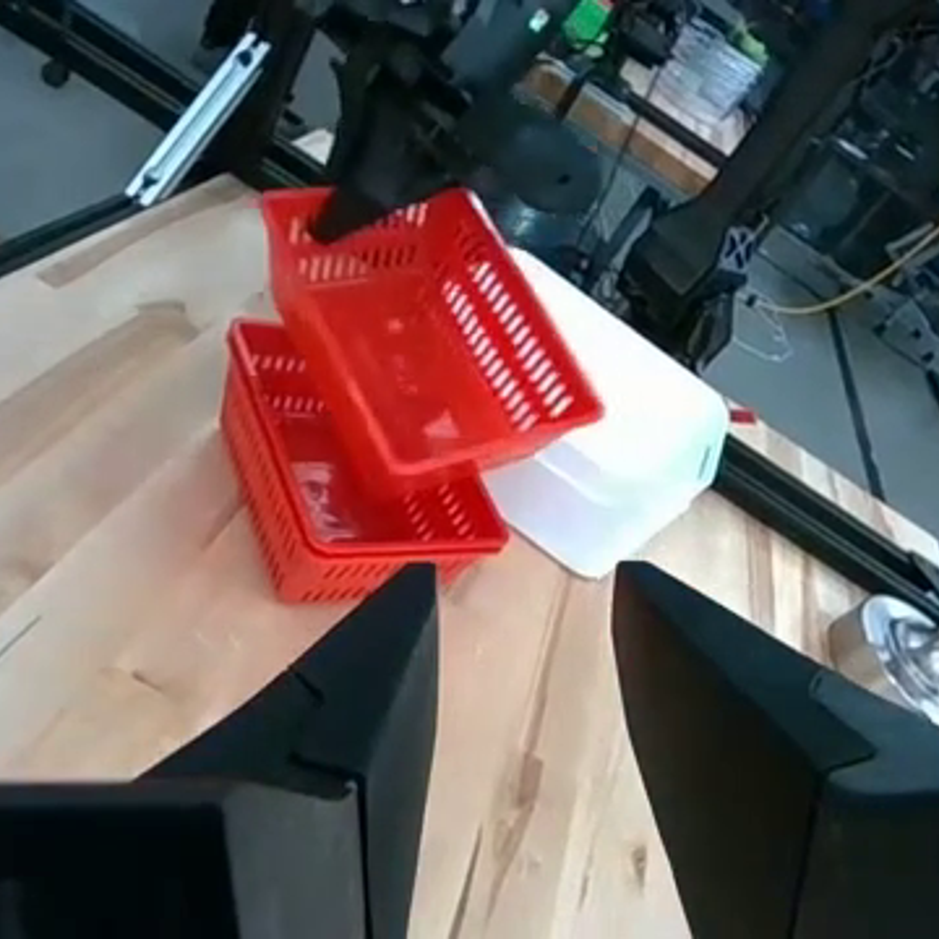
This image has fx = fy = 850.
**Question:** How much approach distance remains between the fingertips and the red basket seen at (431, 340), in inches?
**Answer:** Roughly 13.6 in.

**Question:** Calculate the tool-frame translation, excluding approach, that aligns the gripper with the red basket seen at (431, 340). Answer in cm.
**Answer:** Left 2.9 cm; down 3.9 cm.

